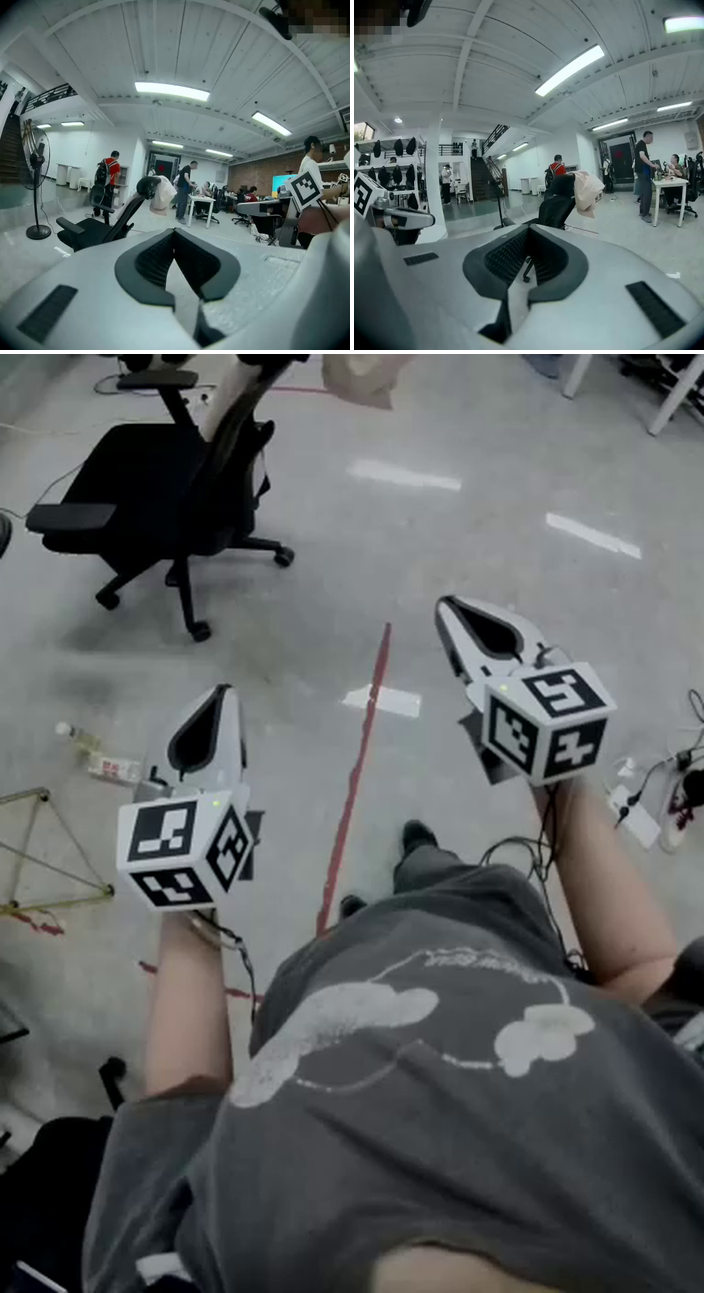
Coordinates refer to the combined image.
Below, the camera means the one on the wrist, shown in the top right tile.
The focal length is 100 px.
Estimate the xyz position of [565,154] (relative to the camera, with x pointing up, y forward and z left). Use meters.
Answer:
(0.756, 3.574, -1.323)

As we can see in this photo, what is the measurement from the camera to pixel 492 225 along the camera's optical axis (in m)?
2.383

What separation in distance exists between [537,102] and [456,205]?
13.906 feet

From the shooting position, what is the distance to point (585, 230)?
1698 millimetres

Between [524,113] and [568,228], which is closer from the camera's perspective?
[568,228]

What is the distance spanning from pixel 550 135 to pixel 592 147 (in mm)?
1996

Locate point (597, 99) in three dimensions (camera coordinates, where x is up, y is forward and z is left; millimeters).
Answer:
(2032, 2088, -1820)

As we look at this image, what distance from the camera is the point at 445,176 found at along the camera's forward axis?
3.514 metres

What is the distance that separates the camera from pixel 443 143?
20.529ft

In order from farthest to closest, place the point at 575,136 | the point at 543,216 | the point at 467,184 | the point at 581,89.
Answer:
the point at 467,184 > the point at 575,136 > the point at 581,89 > the point at 543,216

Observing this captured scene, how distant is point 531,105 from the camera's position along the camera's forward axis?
246.3 cm

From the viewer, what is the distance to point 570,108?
260.9cm

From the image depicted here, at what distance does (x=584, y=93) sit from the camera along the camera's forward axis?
1.950m

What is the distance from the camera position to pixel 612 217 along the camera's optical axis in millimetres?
1911

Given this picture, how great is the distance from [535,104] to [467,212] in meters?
3.456

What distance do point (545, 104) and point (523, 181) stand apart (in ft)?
10.991

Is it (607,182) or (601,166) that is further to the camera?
(601,166)
